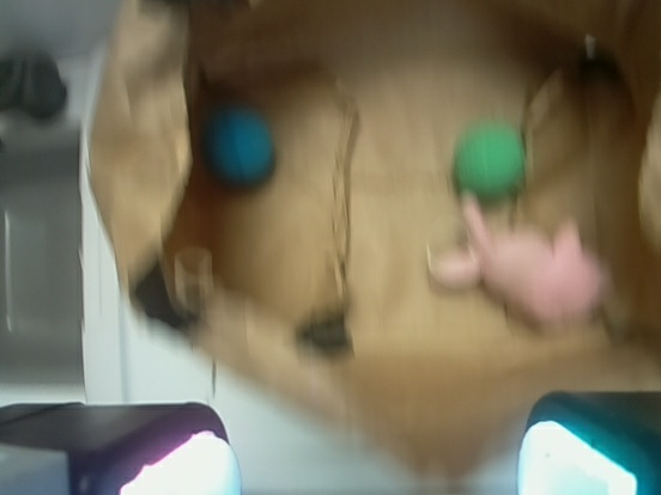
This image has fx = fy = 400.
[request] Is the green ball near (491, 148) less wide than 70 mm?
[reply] yes
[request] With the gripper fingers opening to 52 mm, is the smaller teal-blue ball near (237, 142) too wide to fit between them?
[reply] no
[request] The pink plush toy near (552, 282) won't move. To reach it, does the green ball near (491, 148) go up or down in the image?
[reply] down
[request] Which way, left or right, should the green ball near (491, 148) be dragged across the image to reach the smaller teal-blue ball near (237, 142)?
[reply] left
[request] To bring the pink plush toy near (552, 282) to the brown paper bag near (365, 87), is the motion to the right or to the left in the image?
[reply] left
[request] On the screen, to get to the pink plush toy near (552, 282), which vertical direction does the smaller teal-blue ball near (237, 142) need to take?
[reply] down
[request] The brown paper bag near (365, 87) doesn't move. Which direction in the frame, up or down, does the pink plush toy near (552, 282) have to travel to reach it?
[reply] up
